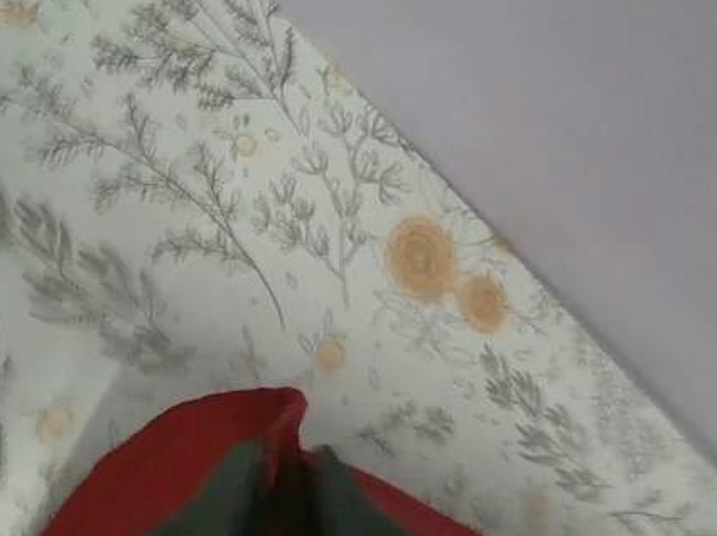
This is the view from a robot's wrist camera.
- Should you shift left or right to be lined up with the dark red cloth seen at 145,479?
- left
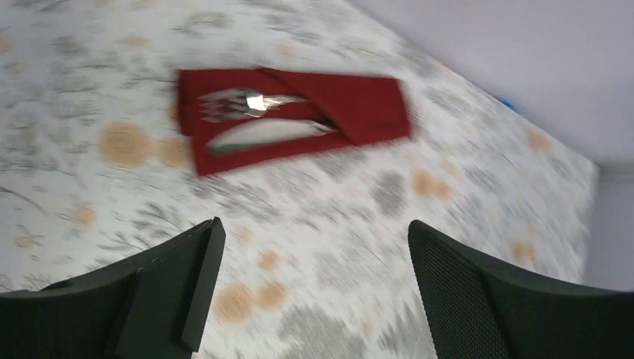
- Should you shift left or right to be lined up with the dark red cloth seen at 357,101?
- right
